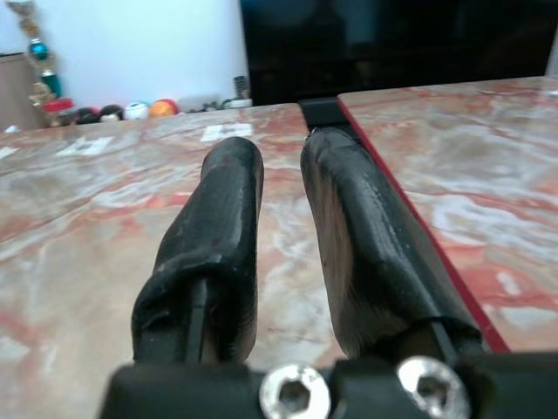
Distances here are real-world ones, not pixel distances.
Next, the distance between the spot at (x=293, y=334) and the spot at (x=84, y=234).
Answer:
approx. 287mm
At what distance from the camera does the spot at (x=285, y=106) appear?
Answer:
approx. 887mm
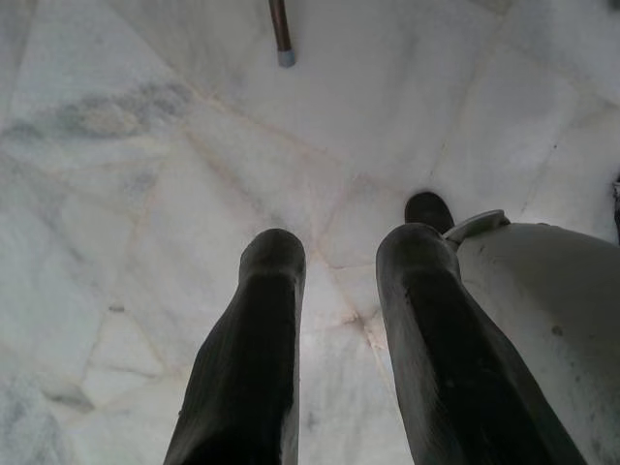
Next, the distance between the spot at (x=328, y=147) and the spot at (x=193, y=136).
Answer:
approx. 214mm
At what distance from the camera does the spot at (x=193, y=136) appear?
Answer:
approx. 619mm
